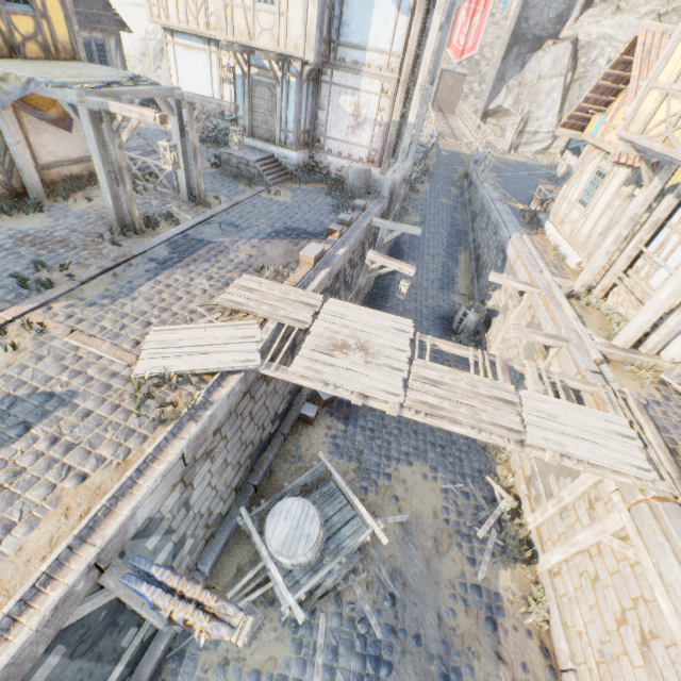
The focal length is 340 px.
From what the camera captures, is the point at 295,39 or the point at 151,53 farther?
the point at 151,53

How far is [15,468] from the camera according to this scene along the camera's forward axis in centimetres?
433

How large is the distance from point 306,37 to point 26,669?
1585cm

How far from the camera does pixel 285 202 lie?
487 inches

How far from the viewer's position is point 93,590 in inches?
163

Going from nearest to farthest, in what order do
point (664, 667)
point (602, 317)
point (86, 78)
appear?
1. point (664, 667)
2. point (86, 78)
3. point (602, 317)

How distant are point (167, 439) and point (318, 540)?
2.95m

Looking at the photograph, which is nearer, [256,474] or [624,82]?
[256,474]

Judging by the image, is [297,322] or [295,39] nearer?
[297,322]

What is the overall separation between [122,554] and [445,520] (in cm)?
653

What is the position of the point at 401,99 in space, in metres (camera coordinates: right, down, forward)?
(2.23, -8.79, 12.41)

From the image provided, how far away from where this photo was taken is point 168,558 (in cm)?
542

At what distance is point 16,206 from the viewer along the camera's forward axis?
29.5 feet

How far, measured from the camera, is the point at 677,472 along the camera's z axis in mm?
5684

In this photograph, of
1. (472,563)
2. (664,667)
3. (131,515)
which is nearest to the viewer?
(131,515)

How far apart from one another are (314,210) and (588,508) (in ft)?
37.2

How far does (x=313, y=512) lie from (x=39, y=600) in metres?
3.53

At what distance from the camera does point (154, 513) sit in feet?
16.1

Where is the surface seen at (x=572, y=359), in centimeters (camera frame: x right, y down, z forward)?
(545, 44, 798)

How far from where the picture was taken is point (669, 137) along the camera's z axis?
6676 mm

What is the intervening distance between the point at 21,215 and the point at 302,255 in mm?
7395

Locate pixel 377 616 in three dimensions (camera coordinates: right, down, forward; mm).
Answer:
(695, 5227, 6445)

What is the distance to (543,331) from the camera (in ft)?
30.6
